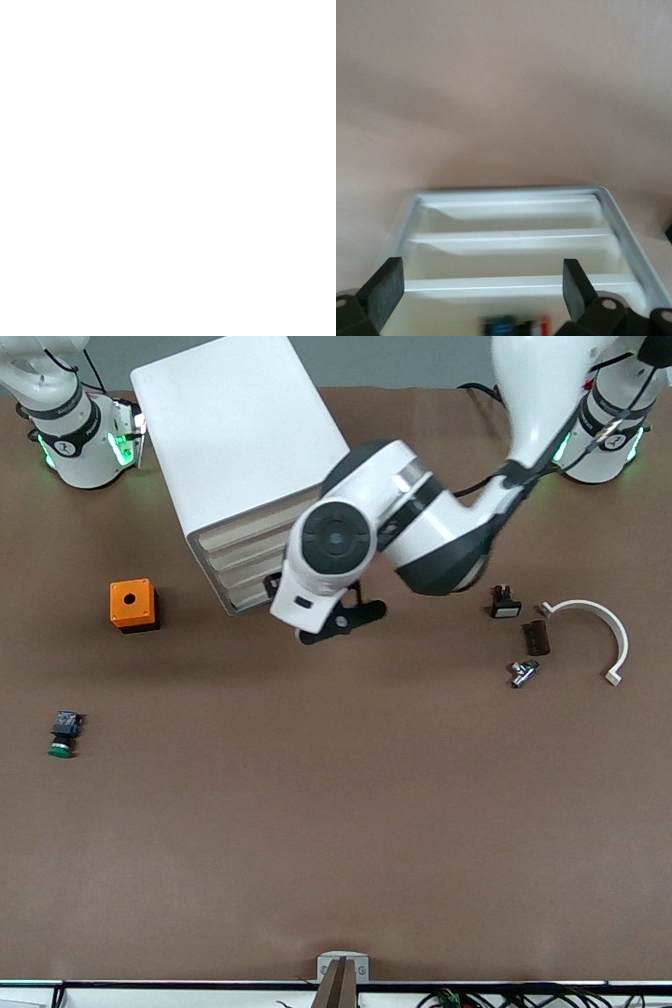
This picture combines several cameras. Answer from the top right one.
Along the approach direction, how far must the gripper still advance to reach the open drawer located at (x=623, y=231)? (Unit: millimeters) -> Around 156 millimetres.
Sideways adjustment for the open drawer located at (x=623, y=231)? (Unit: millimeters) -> 157 millimetres to the right.
